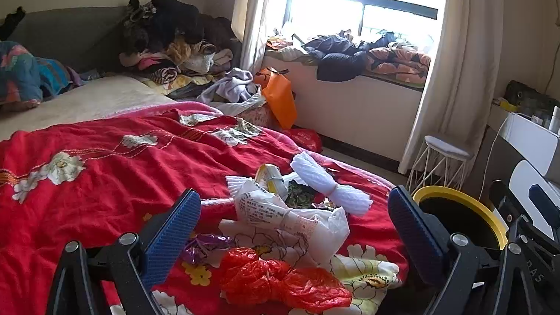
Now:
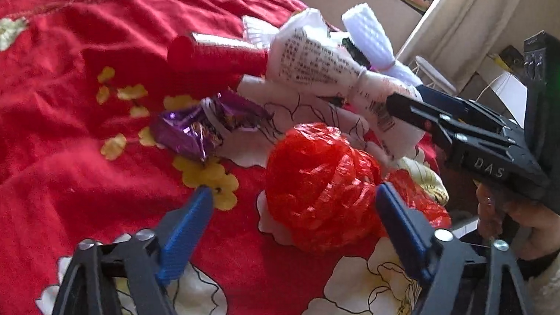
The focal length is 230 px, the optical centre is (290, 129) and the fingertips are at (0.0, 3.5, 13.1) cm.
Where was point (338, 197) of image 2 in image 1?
[240, 280]
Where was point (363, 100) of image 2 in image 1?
[290, 230]
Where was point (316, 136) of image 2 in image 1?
[234, 254]
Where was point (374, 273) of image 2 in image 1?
out of view
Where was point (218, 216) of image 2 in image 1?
[199, 287]
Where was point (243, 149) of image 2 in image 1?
[217, 259]
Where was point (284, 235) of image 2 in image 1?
[227, 298]
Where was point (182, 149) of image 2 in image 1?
[185, 258]
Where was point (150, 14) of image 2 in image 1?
[170, 176]
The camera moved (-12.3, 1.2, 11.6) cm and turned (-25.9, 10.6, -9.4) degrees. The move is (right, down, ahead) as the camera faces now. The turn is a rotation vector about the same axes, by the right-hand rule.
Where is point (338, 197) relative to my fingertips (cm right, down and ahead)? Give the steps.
Same point in image 1: (240, 280)
Lens distortion: too large to triangulate
Depth ~ 9.8 cm
Right of the camera = (x - centre x) * depth / focal length = (338 - 290) * 9.8 / 230 = 2.0 cm
Down from the camera = (y - centre y) * depth / focal length = (197 - 129) * 9.8 / 230 = 2.9 cm
Offset = (right, down, depth) - fingertips = (2.0, 2.9, 9.8) - (0.0, 3.5, 13.1) = (2.0, -0.6, -3.3) cm
Would closing now pinch that exact spot? maybe
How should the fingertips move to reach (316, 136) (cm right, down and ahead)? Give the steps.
Same point in image 1: (234, 254)
Lens distortion: too large to triangulate
Depth ~ 11.1 cm
Right of the camera = (x - centre x) * depth / focal length = (316 - 290) * 11.1 / 230 = 1.3 cm
Down from the camera = (y - centre y) * depth / focal length = (136 - 129) * 11.1 / 230 = 0.3 cm
Offset = (right, down, depth) - fingertips = (1.3, 0.3, 11.1) - (0.0, 3.5, 13.1) = (1.3, -3.2, -2.0) cm
Would closing now pinch that exact spot? no
